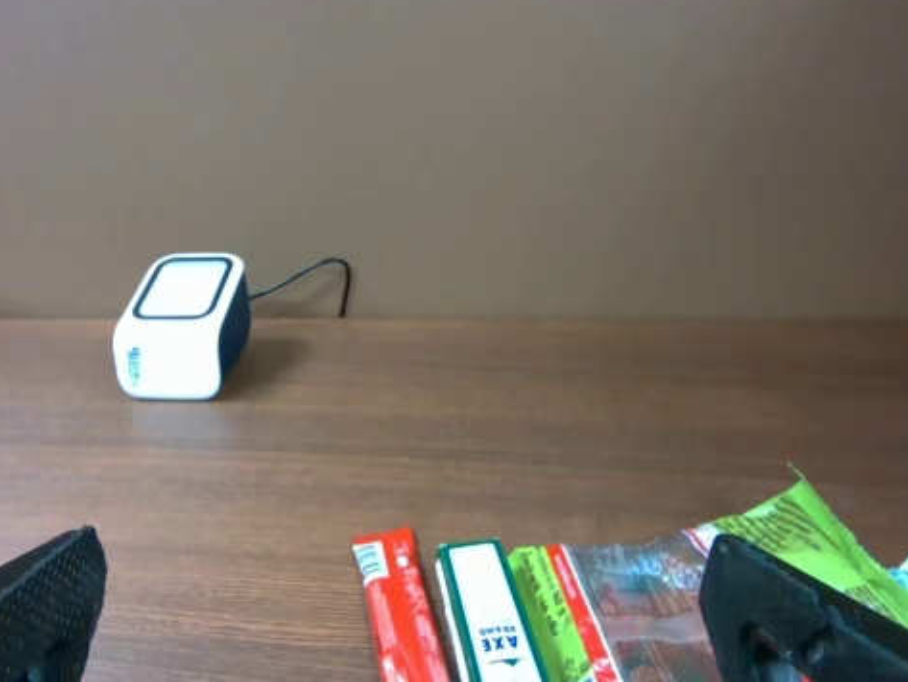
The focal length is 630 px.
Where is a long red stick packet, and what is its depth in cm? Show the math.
Pixel: (384, 550)
Edges: (372, 616), (428, 603)
Span in pixels = √((428 − 372)² + (616 − 603)²) = 57 px
Physical span ≈ 2.8 cm
Distance = focal length × physical span ÷ span in pixels = 630 × 2.8 ÷ 57 = 30.9 cm
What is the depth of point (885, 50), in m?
0.501
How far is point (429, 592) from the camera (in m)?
0.317
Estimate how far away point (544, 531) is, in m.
0.357
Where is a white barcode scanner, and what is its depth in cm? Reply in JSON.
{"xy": [185, 323], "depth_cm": 49.5}
